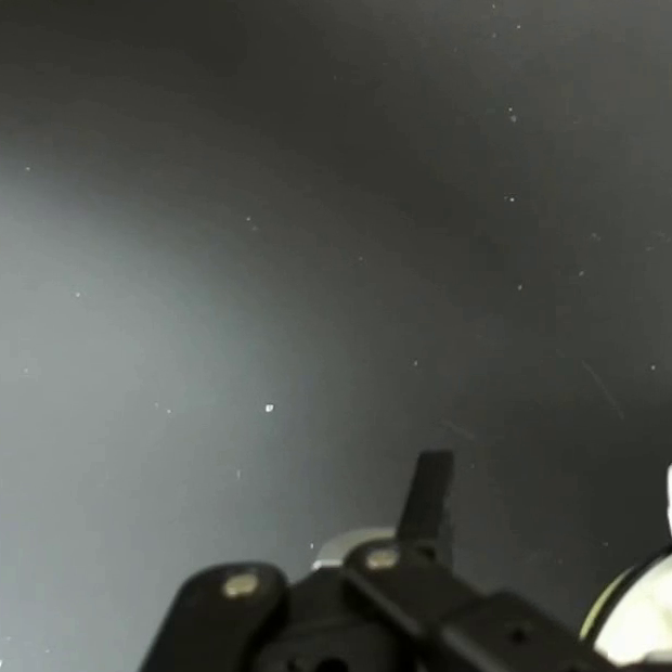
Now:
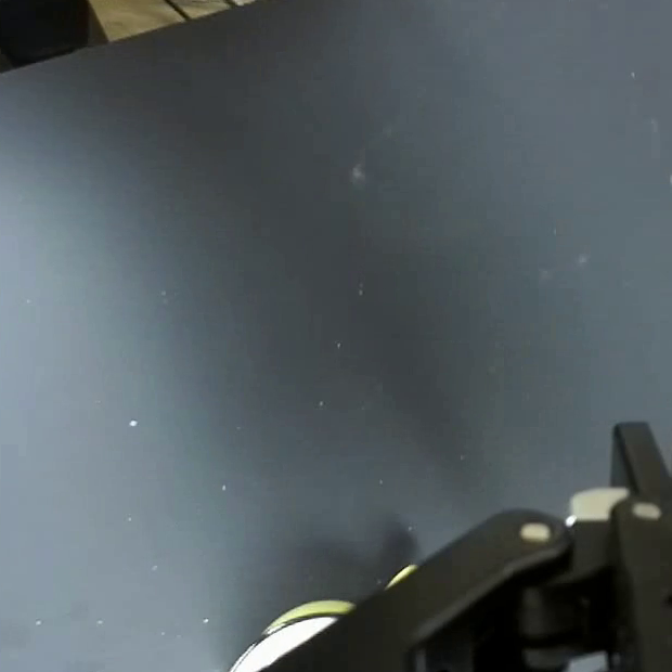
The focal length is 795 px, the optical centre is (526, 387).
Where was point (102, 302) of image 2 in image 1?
[173, 258]
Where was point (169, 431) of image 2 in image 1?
[322, 401]
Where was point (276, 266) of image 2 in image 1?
[386, 126]
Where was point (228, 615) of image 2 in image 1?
hidden
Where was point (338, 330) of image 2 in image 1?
[503, 179]
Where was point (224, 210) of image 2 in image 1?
[291, 81]
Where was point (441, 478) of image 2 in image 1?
out of view
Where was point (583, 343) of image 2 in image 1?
out of view
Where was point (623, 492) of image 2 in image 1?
on the gripper
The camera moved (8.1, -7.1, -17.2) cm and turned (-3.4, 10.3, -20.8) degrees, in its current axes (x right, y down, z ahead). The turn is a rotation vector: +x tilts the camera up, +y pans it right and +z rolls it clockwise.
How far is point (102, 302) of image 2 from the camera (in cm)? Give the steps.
Same point in image 1: (173, 258)
Lens distortion: small
Corrected for the turn = (173, 258) rotated by (3.4, -10.3, 20.8) degrees = (70, 36)
Parallax in y = 36 - 302 = -266 px
Pixels from centre = 36 - 387 = -351 px
Depth = (focal length × move down - pixels from centre × move ahead) / parallax = (795 × (-7.1) - (-351) × (-17.2)) / (-266) = (-5644.5 - 6037.2) / (-266) = -11681.7 / (-266) = 43.9 cm
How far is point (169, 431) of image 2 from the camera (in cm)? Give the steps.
Same point in image 1: (322, 401)
Lens distortion: small
Corrected for the turn = (322, 401) rotated by (3.4, -10.3, 20.8) degrees = (181, 249)
Parallax in y = 249 - 431 = -182 px
Pixels from centre = 249 - 387 = -138 px
Depth = (focal length × move down - pixels from centre × move ahead) / parallax = (795 × (-7.1) - (-138) × (-17.2)) / (-182) = (-5644.5 - 2373.6) / (-182) = -8018.1 / (-182) = 44.1 cm
